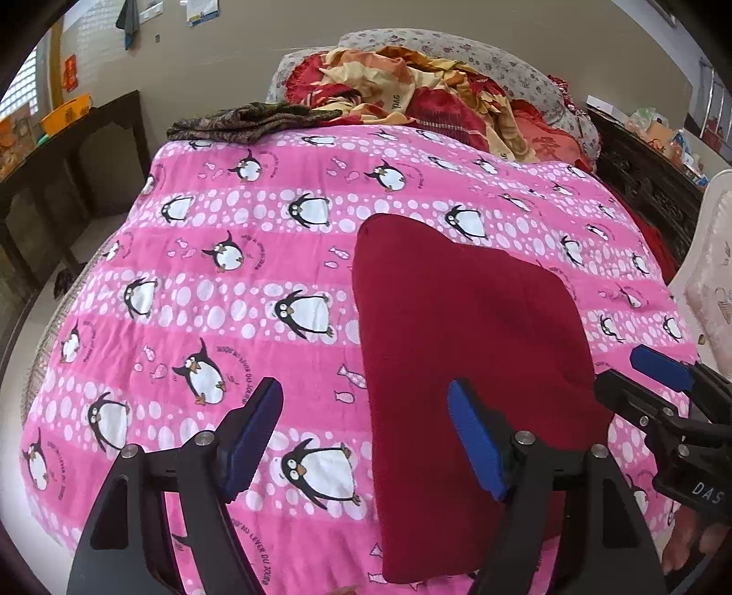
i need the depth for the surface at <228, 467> About 6.0 centimeters from the camera.
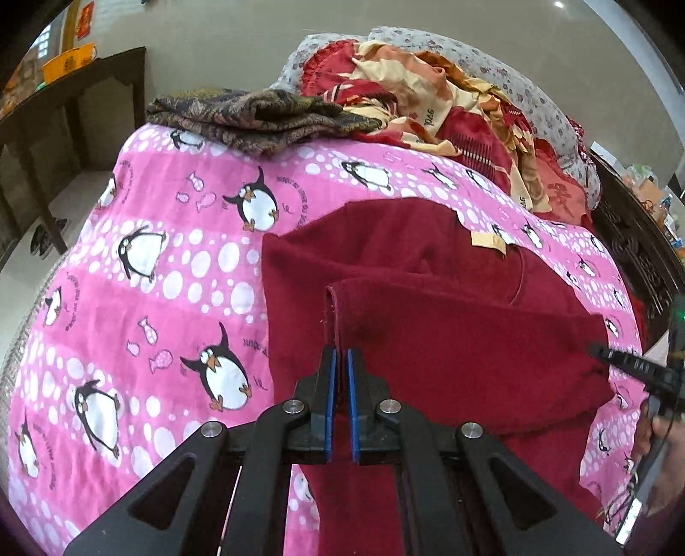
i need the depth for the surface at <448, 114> About 50.7 centimeters from the camera.
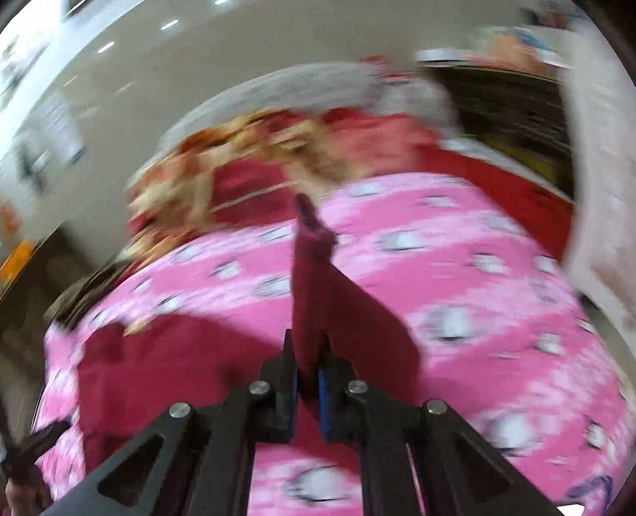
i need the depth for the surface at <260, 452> About 20.6 centimeters from the camera.
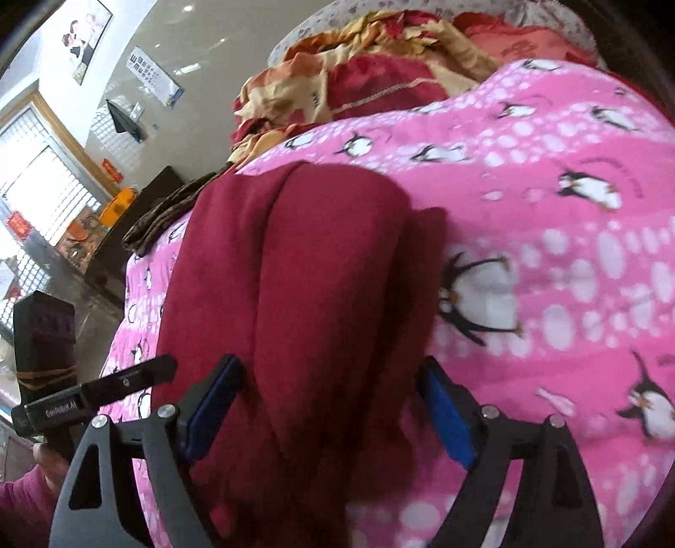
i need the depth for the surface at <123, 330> About 42.1 centimeters from the camera.
